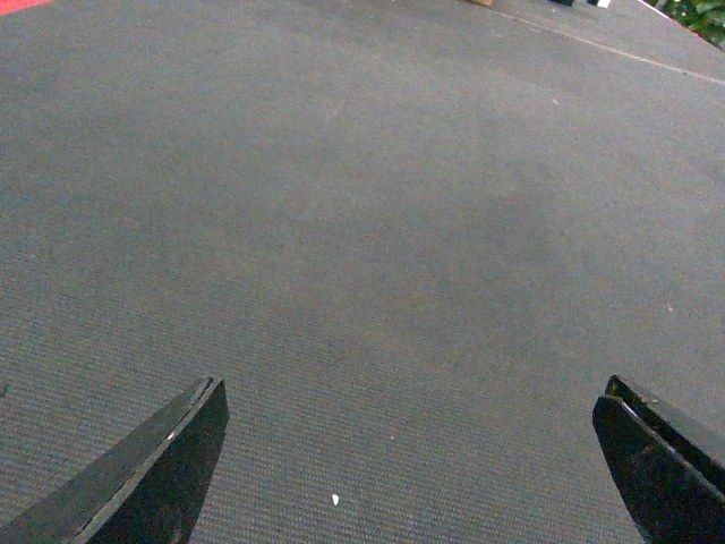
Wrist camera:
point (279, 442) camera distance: 21.9 centimetres.
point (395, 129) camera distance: 51.9 centimetres.
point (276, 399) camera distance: 23.5 centimetres.
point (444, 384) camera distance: 26.6 centimetres.
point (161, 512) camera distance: 7.5 centimetres.
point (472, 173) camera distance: 48.3 centimetres.
